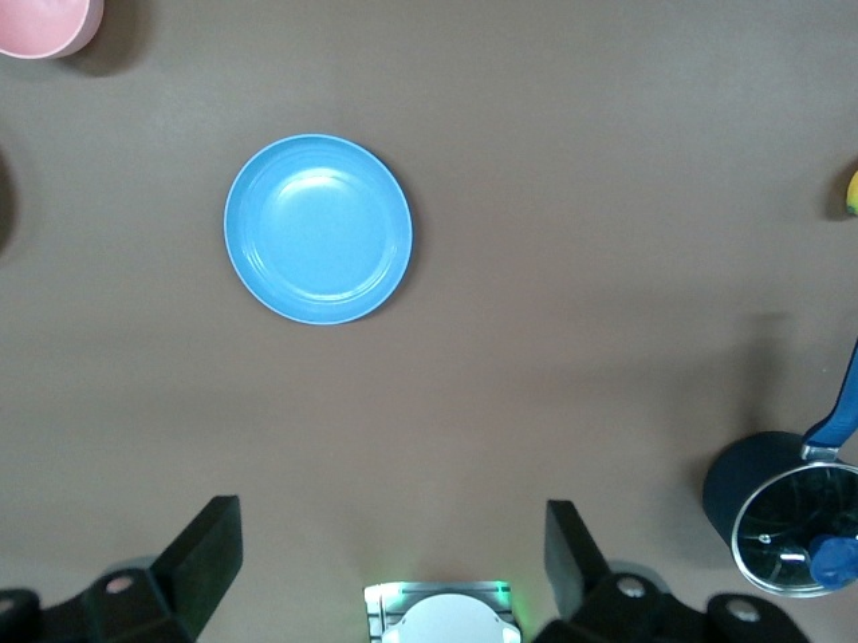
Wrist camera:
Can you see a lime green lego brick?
No.
how far left right up down to get on the blue plate located at x=318, y=227
Give it in millimetres.
left by 109, then up by 117
